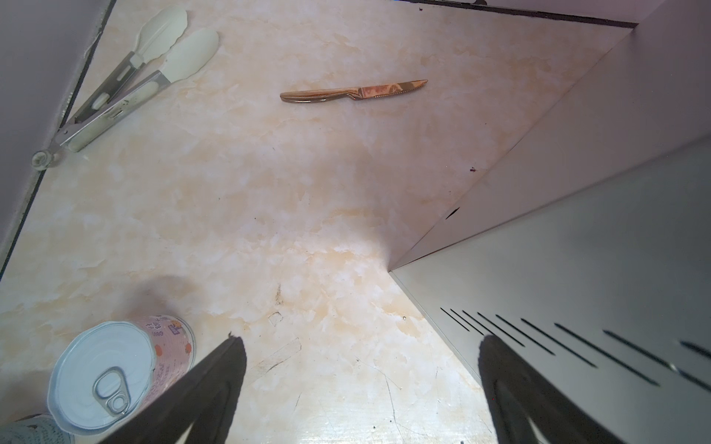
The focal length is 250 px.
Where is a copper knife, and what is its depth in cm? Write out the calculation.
Pixel: (361, 93)
Opposite edges: (281, 99), (421, 87)
Apparent size = √((421 − 281)² + (99 − 87)²) = 141 px
True size ≈ 20.4 cm
Depth = focal length × true size / apparent size = 250 × 20.4 / 141 = 36.2 cm
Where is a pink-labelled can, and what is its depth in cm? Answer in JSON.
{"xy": [119, 364], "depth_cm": 19.9}
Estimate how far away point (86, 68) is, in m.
0.351
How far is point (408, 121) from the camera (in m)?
0.356
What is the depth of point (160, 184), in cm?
30.1
